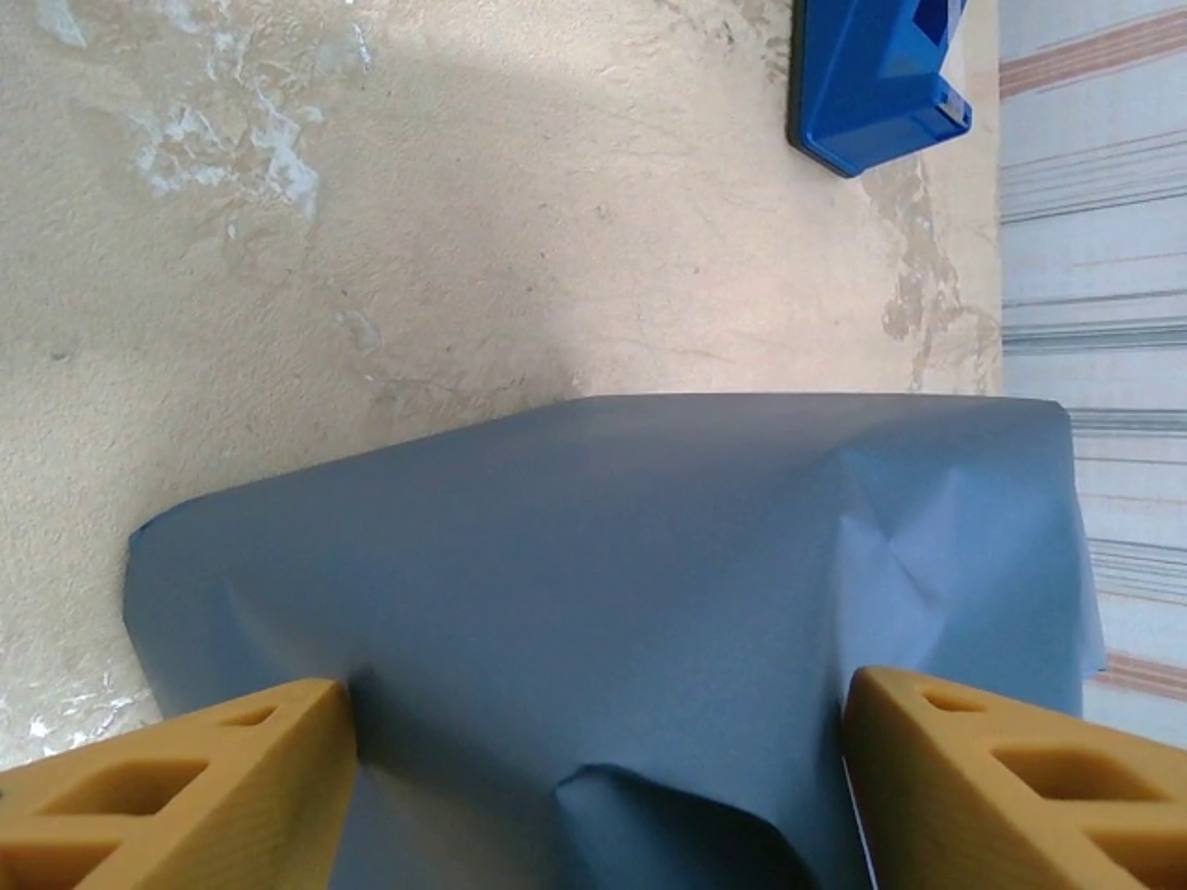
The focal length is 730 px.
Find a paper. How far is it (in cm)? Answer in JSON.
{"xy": [614, 575], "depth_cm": 8.8}
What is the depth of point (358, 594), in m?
0.098
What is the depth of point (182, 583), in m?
0.137
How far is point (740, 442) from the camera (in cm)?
12.9
